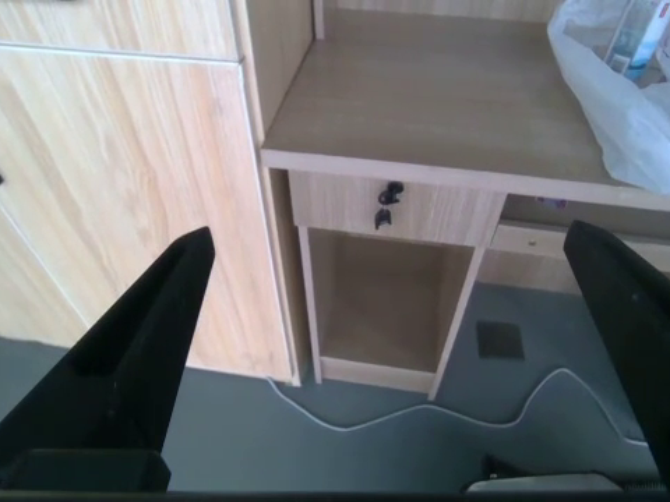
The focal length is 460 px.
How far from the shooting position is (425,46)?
2.366ft

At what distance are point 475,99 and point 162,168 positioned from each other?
1.384 ft

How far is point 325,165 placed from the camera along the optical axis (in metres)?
0.549

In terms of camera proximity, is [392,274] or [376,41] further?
[392,274]

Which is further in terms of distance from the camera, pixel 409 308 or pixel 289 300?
pixel 409 308

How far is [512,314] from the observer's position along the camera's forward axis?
1.117 metres

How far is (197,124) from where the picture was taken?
53.6cm

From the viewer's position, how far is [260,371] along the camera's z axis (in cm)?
94.4

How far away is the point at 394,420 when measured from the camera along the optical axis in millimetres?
968

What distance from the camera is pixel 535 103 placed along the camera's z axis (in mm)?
622

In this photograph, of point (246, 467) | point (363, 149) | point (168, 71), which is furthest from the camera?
point (246, 467)

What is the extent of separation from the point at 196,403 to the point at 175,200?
539 millimetres

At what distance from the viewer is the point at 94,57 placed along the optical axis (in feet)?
1.614

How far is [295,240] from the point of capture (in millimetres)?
746

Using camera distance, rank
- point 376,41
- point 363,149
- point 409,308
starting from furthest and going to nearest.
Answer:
1. point 409,308
2. point 376,41
3. point 363,149

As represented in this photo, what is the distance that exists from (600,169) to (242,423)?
803mm

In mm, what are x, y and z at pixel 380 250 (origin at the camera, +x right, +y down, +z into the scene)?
(107, -1, 1113)

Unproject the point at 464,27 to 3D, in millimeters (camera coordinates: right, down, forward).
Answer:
(213, -372, 767)

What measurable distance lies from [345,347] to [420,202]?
0.464m

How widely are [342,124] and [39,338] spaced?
0.828 m

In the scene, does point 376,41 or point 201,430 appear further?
point 201,430

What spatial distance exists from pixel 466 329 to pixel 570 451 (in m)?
0.324

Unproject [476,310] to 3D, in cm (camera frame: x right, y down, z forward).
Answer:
(34.5, 14.6, 112.4)
